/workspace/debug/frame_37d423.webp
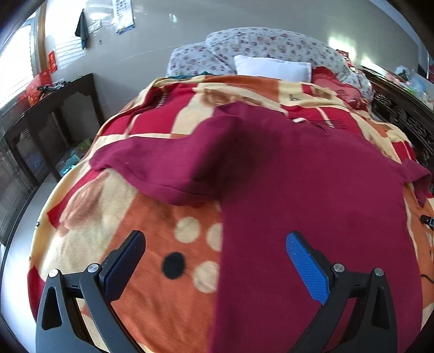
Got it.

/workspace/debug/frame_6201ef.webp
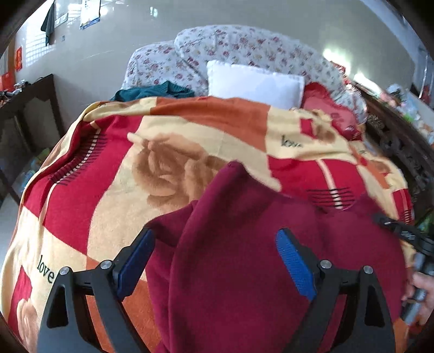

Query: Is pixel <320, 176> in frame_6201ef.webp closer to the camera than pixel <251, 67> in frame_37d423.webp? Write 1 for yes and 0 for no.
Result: 1
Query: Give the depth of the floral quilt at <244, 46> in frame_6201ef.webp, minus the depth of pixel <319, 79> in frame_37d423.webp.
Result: -0.129 m
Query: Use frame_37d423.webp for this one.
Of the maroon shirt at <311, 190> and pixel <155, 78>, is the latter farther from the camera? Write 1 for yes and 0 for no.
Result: 1
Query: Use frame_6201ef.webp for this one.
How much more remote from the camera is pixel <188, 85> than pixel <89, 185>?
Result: 0.407 m
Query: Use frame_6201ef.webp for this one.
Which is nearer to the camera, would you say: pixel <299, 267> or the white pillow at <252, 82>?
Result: pixel <299, 267>
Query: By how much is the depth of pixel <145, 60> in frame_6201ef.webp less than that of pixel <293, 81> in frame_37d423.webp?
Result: 0.097 m
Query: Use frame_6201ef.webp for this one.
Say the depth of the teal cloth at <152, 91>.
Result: 0.487 m
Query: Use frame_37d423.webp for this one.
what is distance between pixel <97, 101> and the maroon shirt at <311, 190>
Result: 1.893 m
